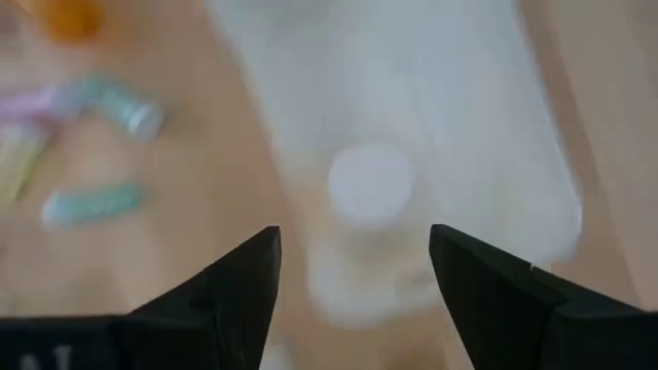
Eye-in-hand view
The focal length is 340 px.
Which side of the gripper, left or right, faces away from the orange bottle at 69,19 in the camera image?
Right.
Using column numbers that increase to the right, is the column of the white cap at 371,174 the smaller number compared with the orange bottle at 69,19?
No.
